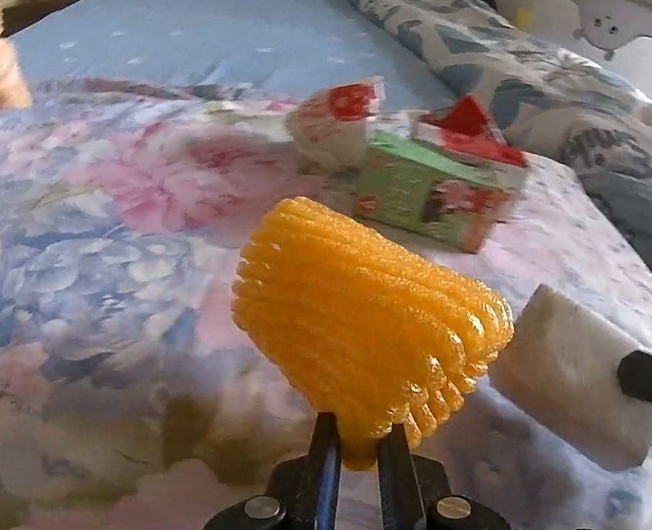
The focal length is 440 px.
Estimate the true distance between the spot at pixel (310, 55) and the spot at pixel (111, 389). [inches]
34.0
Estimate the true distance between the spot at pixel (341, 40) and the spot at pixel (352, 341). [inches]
44.2
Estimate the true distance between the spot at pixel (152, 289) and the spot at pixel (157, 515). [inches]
4.2
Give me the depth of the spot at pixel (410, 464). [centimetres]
8.6
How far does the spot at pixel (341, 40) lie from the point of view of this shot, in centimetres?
104.8
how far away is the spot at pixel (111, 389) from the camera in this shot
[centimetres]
15.1
